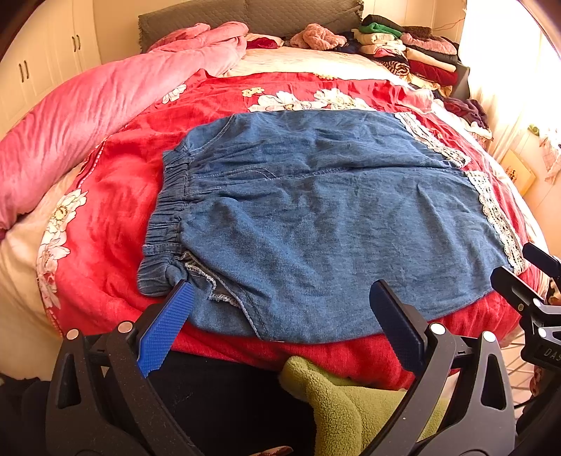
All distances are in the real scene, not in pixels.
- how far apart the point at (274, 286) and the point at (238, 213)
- 7.1 cm
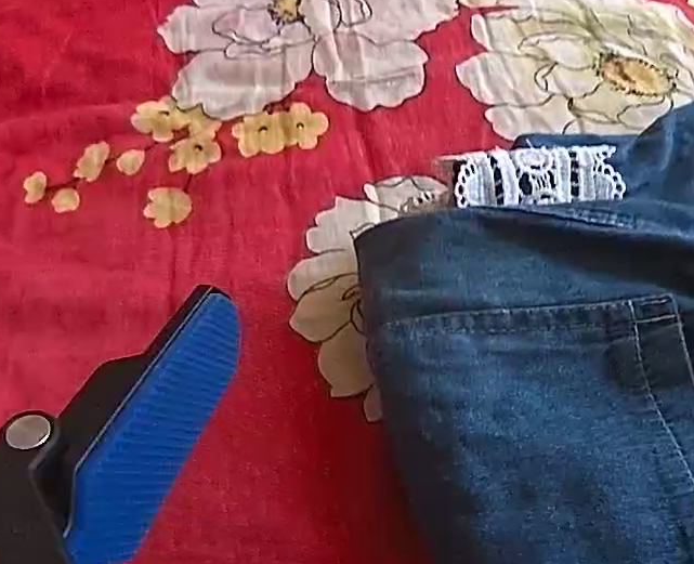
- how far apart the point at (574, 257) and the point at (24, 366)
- 21.1 cm
